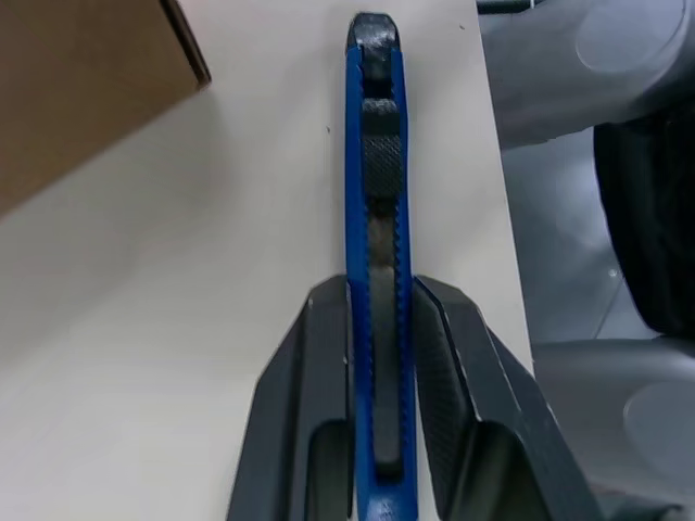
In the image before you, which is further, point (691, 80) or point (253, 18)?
point (691, 80)

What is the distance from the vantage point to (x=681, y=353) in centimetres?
25.2

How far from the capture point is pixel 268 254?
0.361 ft

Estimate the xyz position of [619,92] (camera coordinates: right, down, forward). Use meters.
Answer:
(0.169, -0.105, 0.261)

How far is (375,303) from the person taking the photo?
9.5 cm

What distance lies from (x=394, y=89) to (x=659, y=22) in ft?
0.769

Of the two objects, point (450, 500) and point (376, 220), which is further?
point (376, 220)

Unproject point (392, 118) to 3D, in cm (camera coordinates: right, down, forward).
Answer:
(1.1, -3.4, 10.2)

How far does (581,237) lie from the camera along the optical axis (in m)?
0.780

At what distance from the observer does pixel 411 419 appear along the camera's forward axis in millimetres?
93

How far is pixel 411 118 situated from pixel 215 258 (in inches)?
2.59

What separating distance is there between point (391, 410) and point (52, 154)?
0.324 feet

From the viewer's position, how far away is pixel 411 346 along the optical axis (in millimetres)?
94

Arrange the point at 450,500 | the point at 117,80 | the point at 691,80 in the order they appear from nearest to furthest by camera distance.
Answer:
the point at 450,500 < the point at 117,80 < the point at 691,80

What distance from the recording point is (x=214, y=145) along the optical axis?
11.4 centimetres

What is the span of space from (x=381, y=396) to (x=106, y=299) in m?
0.073

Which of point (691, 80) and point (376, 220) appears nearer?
point (376, 220)

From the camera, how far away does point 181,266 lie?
0.359 feet

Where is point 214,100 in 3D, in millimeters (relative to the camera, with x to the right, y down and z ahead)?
(-36, -44, 116)

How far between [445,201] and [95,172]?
9.3 centimetres

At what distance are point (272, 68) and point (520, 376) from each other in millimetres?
100

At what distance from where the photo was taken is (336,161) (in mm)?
115

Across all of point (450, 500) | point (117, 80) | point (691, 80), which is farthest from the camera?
point (691, 80)
